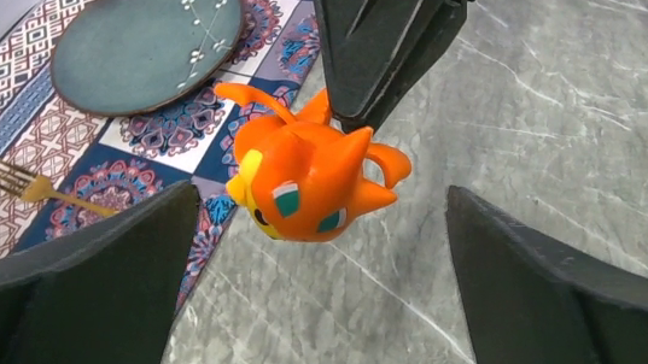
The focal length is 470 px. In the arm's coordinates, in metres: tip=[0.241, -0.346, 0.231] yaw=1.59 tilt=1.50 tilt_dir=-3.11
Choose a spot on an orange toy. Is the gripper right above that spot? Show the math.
Orange toy: pixel (302, 187)
Spot straight below the gripper: (321, 195)
Offset right in the image ≈ -0.001 m
Offset up in the image ≈ -0.006 m
Image right, in the arm's axes = (cos(yaw), sin(yaw)) = (cos(1.59), sin(1.59)) = (-0.019, 1.000)
Image up, in the arm's axes = (-sin(yaw), cos(yaw)) = (-1.000, -0.019)
Move = offset right × image right + offset up × image up = -0.001 × (-0.019, 1.000) + (-0.006) × (-1.000, -0.019) = (0.006, -0.001) m
Target = tip + move = (0.241, -0.346) + (0.006, -0.001) = (0.247, -0.347) m
Length of the move = √(0.006² + (-0.001)²) = 0.006 m
Lined up (within 0.02 m)? 0.006 < 0.02, so yes
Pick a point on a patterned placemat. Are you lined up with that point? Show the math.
Patterned placemat: pixel (115, 163)
Spot straight below the gripper: (321, 195)
Offset right in the image ≈ -0.244 m
Offset up in the image ≈ 0.162 m
Image right, in the arm's axes = (cos(yaw), sin(yaw)) = (cos(1.59), sin(1.59)) = (-0.019, 1.000)
Image up, in the arm's axes = (-sin(yaw), cos(yaw)) = (-1.000, -0.019)
Move = offset right × image right + offset up × image up = -0.244 × (-0.019, 1.000) + 0.162 × (-1.000, -0.019) = (-0.157, -0.247) m
Target = tip + move = (0.241, -0.346) + (-0.157, -0.247) = (0.084, -0.593) m
Length of the move = √((-0.157)² + (-0.247)²) = 0.293 m
Lined up (within 0.02 m)? 0.293 ≥ 0.02, so no
